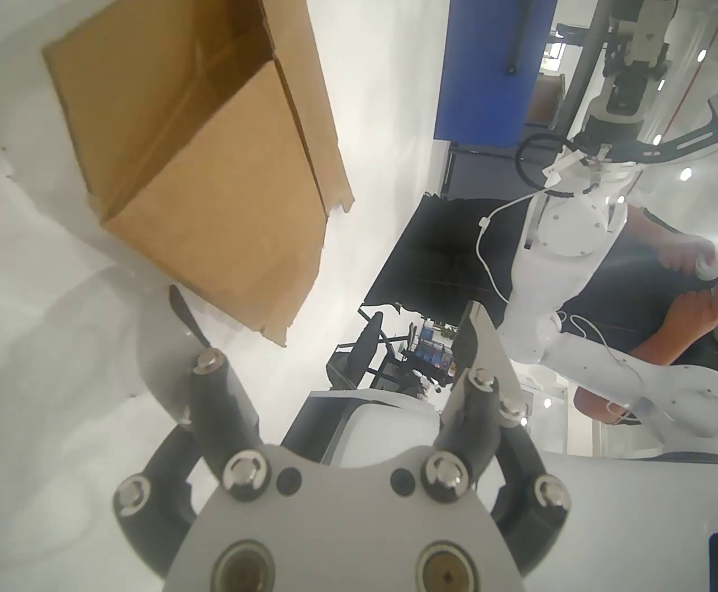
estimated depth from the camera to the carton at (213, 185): 0.087 metres.
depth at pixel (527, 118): 0.589 metres.
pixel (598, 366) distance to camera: 0.478 metres.
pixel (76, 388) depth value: 0.093 metres.
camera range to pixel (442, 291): 0.755 metres.
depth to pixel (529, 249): 0.399 metres.
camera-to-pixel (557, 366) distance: 0.521 metres.
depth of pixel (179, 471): 0.075 metres.
